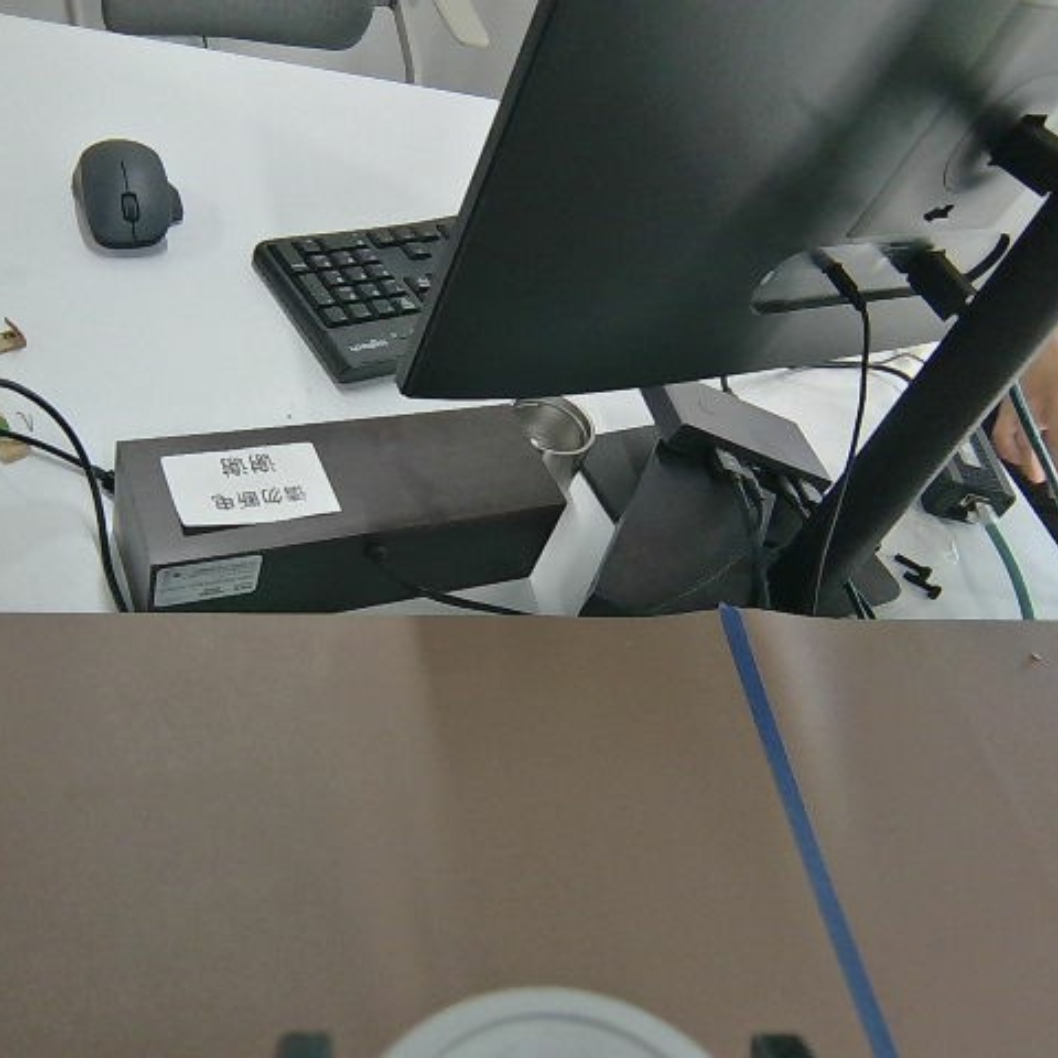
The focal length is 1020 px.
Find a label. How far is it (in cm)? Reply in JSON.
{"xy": [221, 578], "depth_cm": 49.1}
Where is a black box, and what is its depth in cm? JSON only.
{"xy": [452, 494], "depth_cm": 54.4}
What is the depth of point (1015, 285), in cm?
47.2
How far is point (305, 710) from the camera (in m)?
0.396
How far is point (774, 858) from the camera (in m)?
0.410
